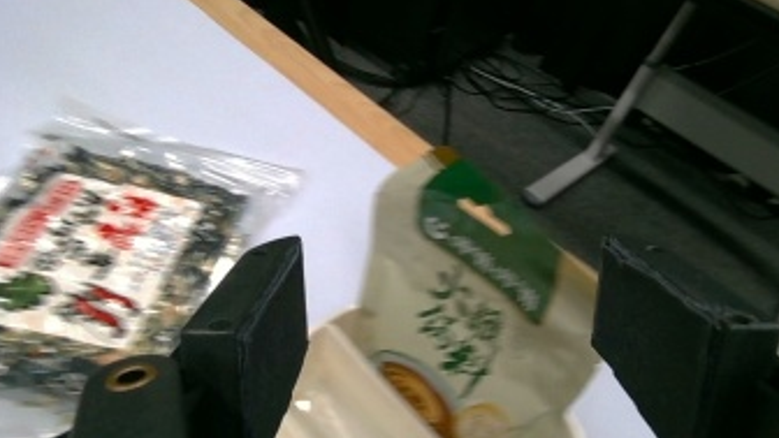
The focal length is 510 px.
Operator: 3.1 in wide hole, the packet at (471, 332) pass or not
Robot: No
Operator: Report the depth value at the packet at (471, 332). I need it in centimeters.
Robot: 23.6 cm
